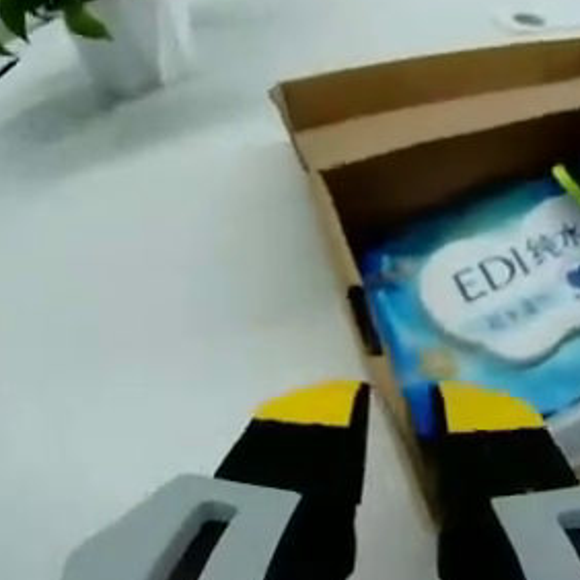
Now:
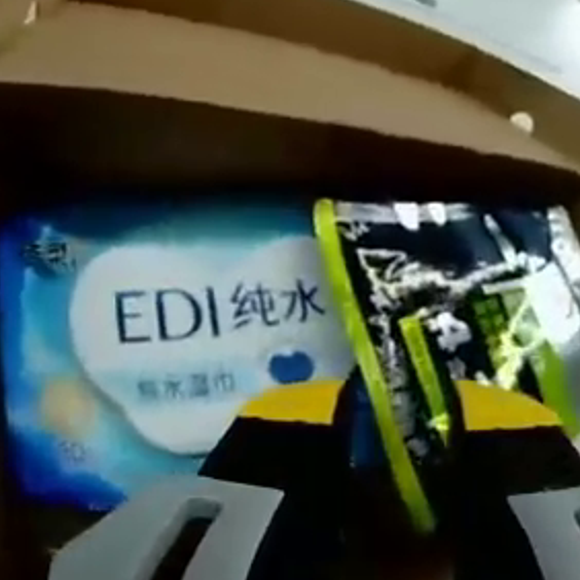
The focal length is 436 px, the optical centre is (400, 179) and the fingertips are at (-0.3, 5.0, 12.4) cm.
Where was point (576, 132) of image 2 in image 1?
out of view
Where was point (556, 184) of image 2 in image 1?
out of view
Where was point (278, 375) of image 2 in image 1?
[575, 283]
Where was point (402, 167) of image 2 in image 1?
out of view
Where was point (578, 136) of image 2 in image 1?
out of view
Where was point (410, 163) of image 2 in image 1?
out of view
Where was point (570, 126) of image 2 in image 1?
out of view
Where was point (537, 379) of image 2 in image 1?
out of view
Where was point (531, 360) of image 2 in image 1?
out of view
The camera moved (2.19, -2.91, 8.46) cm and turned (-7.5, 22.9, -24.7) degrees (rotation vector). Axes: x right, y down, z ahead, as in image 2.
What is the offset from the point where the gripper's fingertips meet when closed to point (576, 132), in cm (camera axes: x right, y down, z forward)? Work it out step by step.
In image 1: out of view, so can't triangulate
Depth ~ 26.6 cm
Right of the camera ~ 11.5 cm
Down from the camera ~ -3.0 cm
Offset = (right, down, depth) - fingertips = (11.5, -3.0, 26.6) - (-0.3, 5.0, 12.4) = (11.8, -8.0, 14.2) cm
Is that point where the fingertips would close? no
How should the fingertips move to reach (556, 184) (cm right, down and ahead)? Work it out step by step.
In image 1: out of view, so can't triangulate
Depth ~ 23.0 cm
Right of the camera ~ 8.6 cm
Down from the camera ~ 0.3 cm
Offset = (right, down, depth) - fingertips = (8.6, 0.3, 23.0) - (-0.3, 5.0, 12.4) = (8.9, -4.7, 10.6) cm
Is that point where the fingertips would close? no
